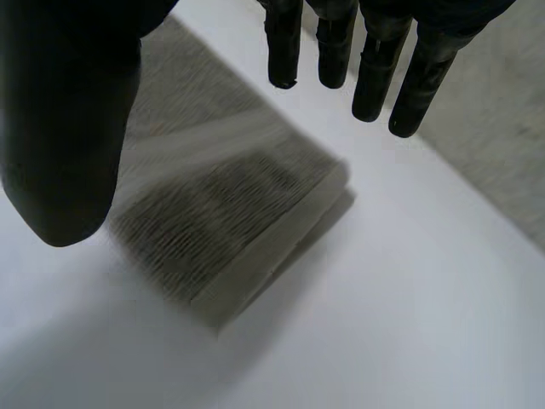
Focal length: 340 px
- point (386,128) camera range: 0.538 metres
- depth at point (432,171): 0.523 metres
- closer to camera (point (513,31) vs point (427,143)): point (513,31)
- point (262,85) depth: 0.452 metres
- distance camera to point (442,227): 0.448 metres
